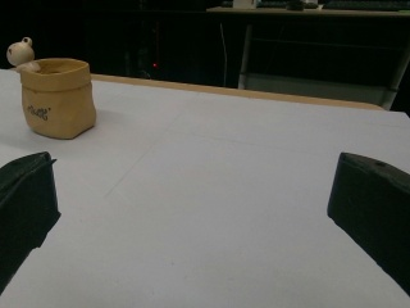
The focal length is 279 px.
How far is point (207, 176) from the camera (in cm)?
26.4
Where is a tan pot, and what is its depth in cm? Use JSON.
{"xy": [57, 97], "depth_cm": 29.5}
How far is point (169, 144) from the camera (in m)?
0.314
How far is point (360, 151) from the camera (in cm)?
30.8
